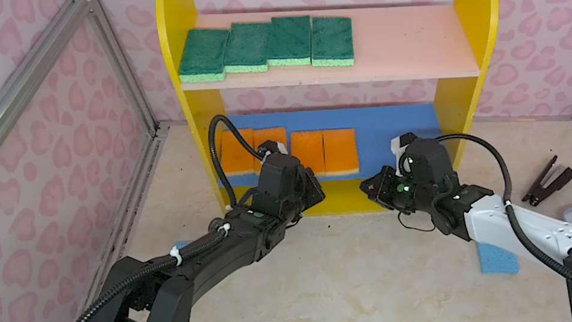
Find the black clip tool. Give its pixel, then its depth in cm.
(539, 192), 105.0 cm
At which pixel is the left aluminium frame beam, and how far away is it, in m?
(53, 38), 0.826 m
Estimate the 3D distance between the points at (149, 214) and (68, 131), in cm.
25.1
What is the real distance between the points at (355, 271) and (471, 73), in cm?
47.3
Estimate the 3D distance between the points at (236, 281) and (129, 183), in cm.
44.3
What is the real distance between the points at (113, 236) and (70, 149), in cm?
24.1
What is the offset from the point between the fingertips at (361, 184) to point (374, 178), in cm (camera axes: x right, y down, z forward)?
2.2, -1.3, -3.3
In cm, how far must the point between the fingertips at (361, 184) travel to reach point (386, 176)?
11.1
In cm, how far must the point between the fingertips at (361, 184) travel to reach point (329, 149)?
11.3
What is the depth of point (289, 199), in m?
0.77
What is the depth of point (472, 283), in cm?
93.5
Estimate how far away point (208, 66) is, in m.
0.72
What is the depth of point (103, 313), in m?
0.47
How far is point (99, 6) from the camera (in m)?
0.98
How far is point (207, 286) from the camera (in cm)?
55.5
